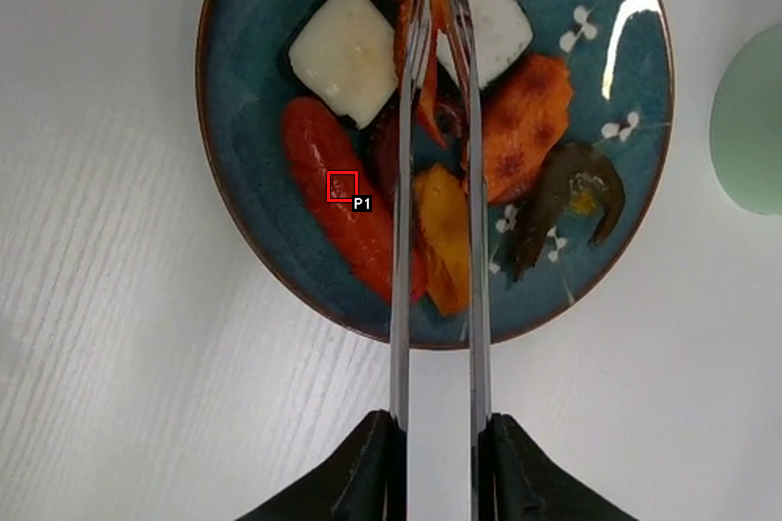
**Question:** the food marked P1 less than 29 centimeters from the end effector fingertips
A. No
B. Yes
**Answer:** B

